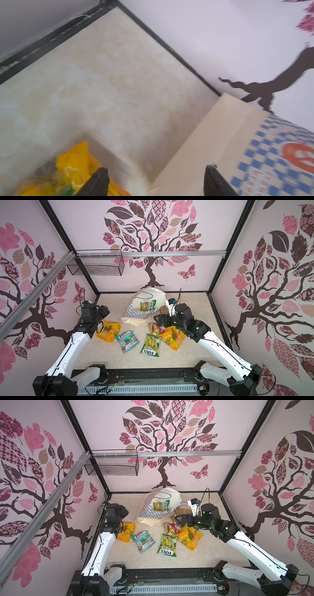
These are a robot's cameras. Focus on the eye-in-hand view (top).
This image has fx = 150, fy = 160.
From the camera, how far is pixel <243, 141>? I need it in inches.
9.7in

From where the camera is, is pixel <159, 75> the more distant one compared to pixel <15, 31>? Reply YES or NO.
YES

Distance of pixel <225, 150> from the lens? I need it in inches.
9.6in

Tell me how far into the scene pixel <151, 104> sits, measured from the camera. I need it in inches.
15.3in

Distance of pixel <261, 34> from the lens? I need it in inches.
16.0in

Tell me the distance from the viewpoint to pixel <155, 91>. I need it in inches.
16.1in

